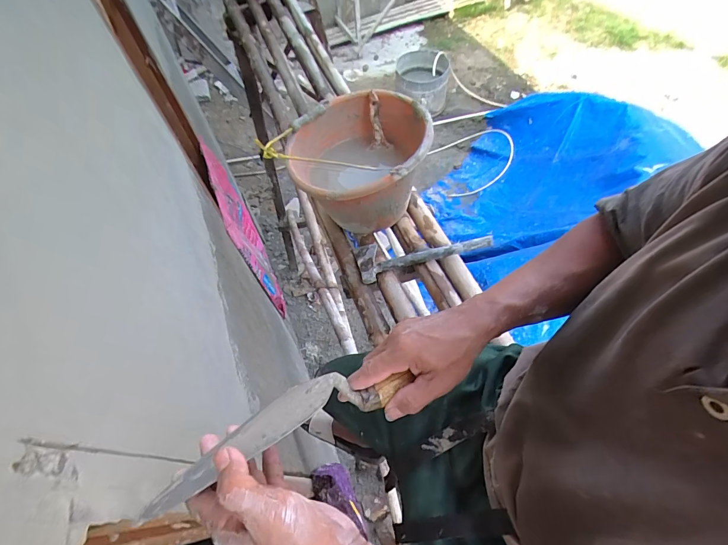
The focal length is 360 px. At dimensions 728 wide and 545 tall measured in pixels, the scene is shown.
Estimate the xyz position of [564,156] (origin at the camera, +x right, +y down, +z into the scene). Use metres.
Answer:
(1.357, -0.784, 2.415)

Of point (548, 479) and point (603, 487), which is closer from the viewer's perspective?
point (603, 487)

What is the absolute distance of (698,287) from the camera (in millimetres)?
202

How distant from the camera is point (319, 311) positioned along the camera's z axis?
2.40 meters

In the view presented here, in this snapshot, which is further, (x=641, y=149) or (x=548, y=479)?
(x=641, y=149)

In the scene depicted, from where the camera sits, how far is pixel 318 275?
1552 mm

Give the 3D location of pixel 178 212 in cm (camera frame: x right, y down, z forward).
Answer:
(-37.8, -12.3, 72.7)

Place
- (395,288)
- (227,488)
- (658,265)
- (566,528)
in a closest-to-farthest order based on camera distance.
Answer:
(227,488), (658,265), (566,528), (395,288)

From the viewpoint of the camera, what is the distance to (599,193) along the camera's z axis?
201.9cm

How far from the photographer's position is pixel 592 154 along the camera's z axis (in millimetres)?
2241

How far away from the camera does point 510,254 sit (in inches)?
73.45

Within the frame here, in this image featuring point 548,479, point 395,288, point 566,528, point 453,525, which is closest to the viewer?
point 566,528

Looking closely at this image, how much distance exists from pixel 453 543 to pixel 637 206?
1.422 ft

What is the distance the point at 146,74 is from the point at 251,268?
0.73 meters

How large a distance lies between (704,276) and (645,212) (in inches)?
4.86

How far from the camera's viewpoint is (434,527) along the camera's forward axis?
0.46 meters

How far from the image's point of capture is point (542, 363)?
0.37 meters

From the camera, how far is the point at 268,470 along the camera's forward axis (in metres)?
0.30

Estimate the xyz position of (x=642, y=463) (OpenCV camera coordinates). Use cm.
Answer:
(17.3, 11.9, 22.2)

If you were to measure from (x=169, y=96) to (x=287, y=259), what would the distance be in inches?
61.04

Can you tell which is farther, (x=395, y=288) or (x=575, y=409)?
(x=395, y=288)

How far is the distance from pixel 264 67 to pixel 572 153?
6.674 feet

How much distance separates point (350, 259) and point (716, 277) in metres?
0.61
